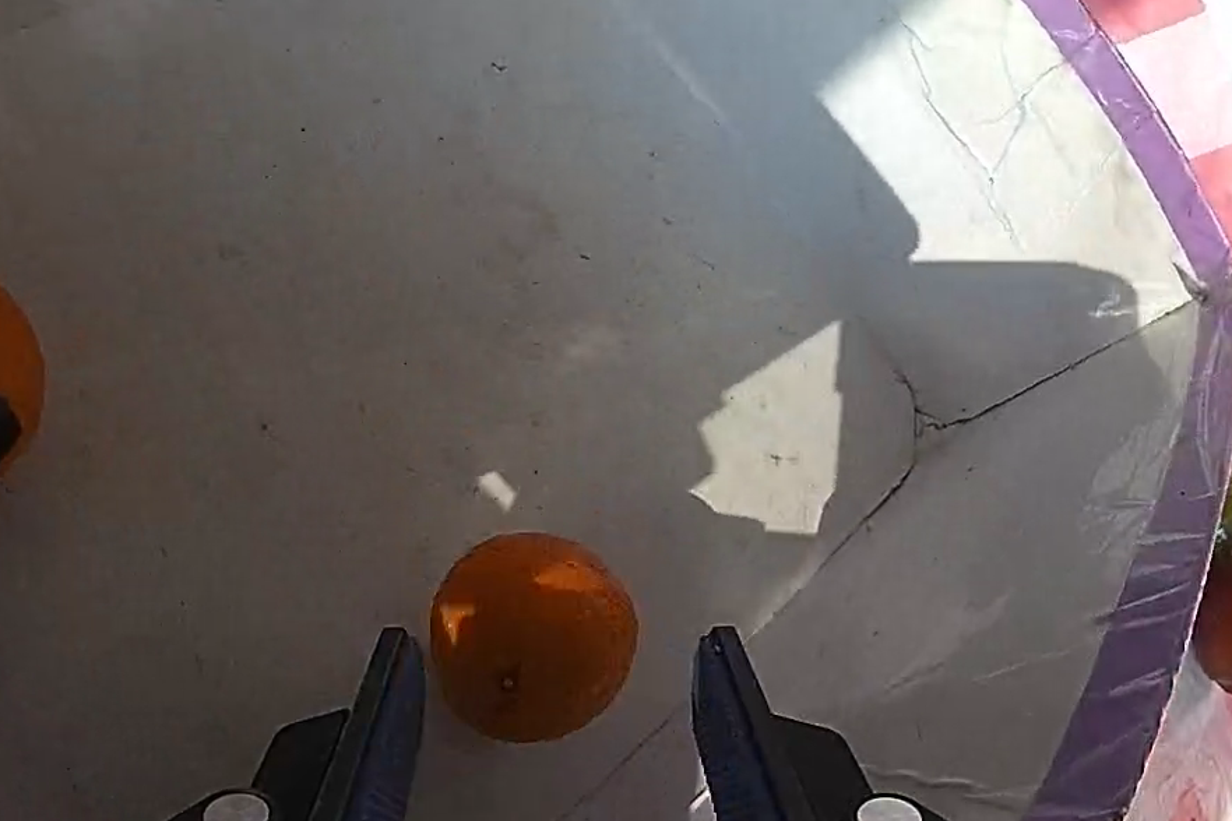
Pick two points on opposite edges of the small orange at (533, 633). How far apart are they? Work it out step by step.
Physical size ≈ 3.8 cm
Opposite edges: (526, 534), (541, 740)
Size in pixels = √((541 − 526)² + (740 − 534)²) = 207 px
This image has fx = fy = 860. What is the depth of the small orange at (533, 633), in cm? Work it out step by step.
Distance = focal length × physical size / size in pixels = 860 × 3.8 / 207 = 15.8 cm
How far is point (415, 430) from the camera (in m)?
0.19
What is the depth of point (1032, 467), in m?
0.18
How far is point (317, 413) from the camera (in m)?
0.18
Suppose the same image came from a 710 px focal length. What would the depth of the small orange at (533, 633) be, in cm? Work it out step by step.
Distance = focal length × physical size / size in pixels = 710 × 3.8 / 207 = 13.0 cm
